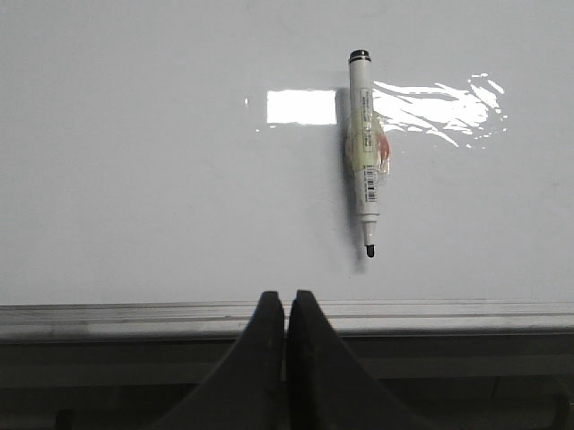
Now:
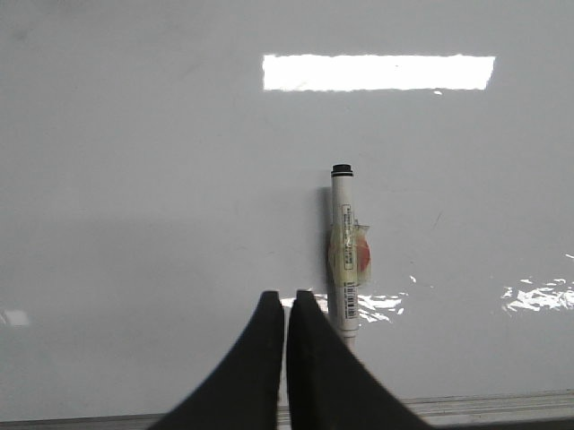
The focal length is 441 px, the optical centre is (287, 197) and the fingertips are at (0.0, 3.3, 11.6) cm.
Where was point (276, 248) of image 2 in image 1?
[290, 142]
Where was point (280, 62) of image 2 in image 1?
out of view
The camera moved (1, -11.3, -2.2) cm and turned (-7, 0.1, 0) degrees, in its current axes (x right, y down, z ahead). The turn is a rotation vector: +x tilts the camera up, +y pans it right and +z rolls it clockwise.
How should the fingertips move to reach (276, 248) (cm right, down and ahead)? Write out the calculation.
In image 1: (290, 142)
Lens distortion: small
Without the rotation = (290, 142) rotated by (7, -0.1, 0) degrees = (289, 86)
Parallax in y = 86 - 248 = -162 px
Pixels from centre = 86 - 197 = -111 px
Depth = (focal length * move down - pixels from centre * move ahead) / parallax = (441 * (-11.3) - (-111) * (-2.2)) / (-162) = (-4983.3 - 244.2) / (-162) = -5227.5 / (-162) = 32.3 cm
Right of the camera = (x - centre x) * depth / focal length = (276 - 287) * 32.3 / 441 = -0.8 cm
Down from the camera = (y - centre y) * depth / focal length = (248 - 197) * 32.3 / 441 = 3.7 cm
From the fingertips = (right, down, depth) - fingertips = (-0.8, 3.7, 32.3) - (0.0, 3.3, 11.6) = (-0.8, 0.4, 20.7) cm
Between the fingers? no
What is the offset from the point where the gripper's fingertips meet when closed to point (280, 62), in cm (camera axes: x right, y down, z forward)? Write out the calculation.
In image 1: out of view, so can't triangulate
Depth by eye ~ 34.1 cm
Right of the camera = (x - centre x) * depth / focal length = (280 - 287) * 34.1 / 441 = -0.5 cm
Down from the camera = (y - centre y) * depth / focal length = (62 - 197) * 34.1 / 441 = -10.4 cm
From the fingertips = (right, down, depth) - fingertips = (-0.5, -10.4, 34.1) - (0.0, 3.3, 11.6) = (-0.5, -13.7, 22.5) cm
Between the fingers? no
